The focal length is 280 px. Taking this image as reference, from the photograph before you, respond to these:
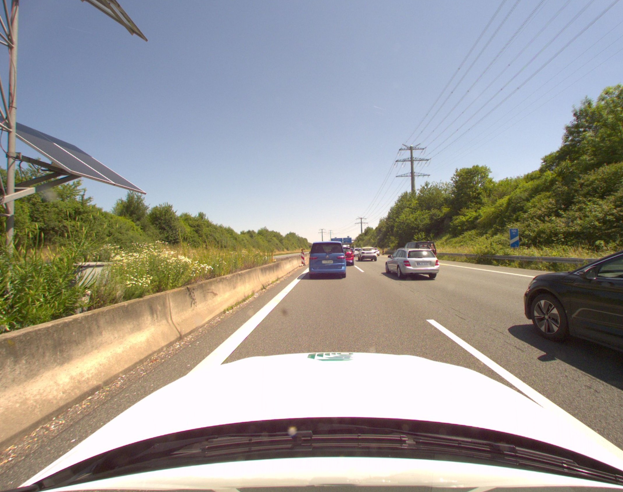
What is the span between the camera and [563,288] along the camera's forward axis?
394 cm

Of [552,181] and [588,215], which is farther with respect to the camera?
[552,181]

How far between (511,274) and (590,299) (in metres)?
12.1

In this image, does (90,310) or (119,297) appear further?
(119,297)

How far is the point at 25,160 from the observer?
3.70m

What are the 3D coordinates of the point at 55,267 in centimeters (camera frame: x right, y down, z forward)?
(-288, 24, 336)

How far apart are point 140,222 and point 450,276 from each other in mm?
44354

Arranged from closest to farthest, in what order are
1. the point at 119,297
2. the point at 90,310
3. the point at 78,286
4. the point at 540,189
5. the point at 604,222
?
1. the point at 78,286
2. the point at 90,310
3. the point at 119,297
4. the point at 604,222
5. the point at 540,189

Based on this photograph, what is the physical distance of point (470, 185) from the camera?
44301mm

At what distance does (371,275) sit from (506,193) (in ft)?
103

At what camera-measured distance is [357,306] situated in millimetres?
7216

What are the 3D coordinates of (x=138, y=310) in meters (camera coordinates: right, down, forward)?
(-2.45, 0.91, 4.18)

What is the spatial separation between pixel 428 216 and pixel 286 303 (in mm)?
49938

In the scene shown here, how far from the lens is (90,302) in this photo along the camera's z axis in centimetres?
356

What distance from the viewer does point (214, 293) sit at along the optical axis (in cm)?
686

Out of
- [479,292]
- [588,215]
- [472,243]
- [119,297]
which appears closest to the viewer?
[119,297]

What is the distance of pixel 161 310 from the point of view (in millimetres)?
4746

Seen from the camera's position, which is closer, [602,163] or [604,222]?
[604,222]

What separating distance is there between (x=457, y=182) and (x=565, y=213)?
27783 mm

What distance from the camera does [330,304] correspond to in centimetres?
761

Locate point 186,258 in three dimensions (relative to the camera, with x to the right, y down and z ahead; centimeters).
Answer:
(-266, 27, 621)

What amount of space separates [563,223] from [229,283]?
22301 mm

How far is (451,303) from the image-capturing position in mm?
7182
